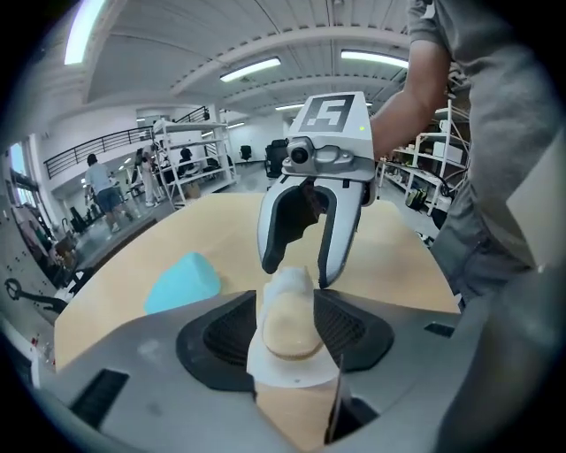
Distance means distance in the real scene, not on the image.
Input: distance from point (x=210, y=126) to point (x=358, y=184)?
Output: About 4.369 m, straight-line.
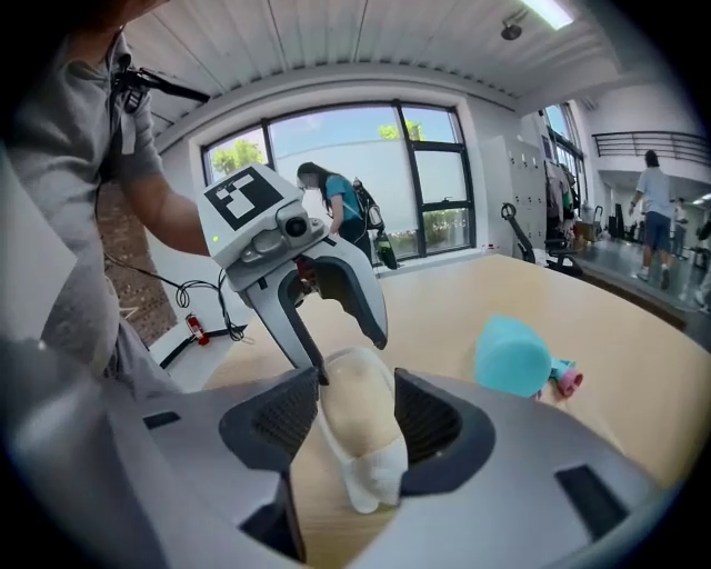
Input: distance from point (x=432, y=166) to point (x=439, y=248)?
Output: About 1.163 m, straight-line.
